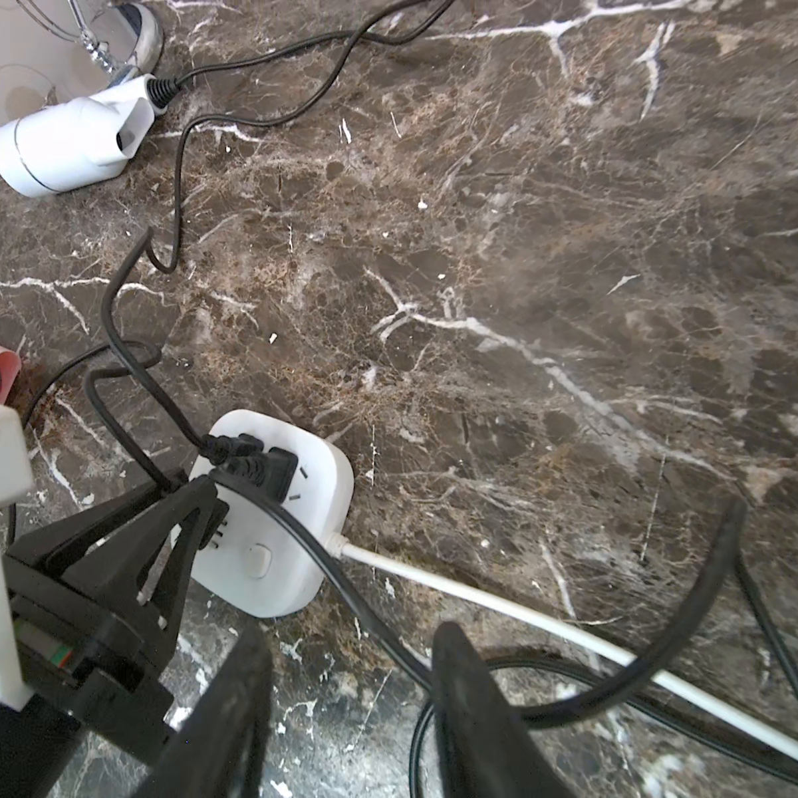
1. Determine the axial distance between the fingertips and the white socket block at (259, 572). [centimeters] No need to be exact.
12 cm
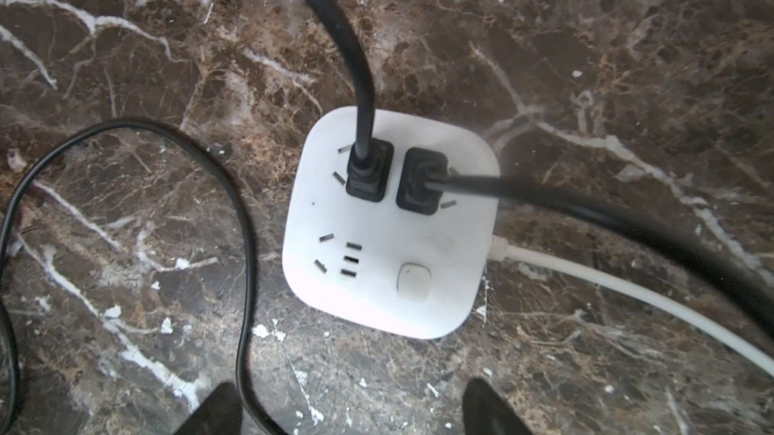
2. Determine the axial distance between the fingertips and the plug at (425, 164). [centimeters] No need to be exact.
8 cm
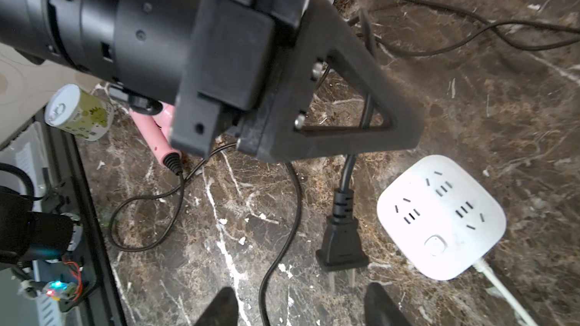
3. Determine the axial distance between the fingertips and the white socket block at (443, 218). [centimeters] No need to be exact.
14 cm
